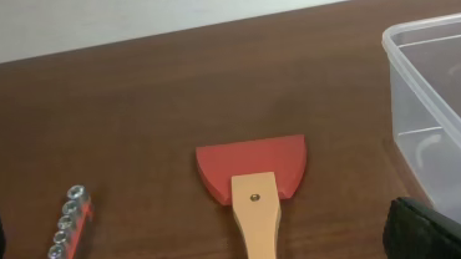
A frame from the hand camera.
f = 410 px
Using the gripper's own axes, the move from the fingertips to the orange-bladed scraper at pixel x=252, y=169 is 0.045 m to the right, 0.140 m down and 0.193 m forward.
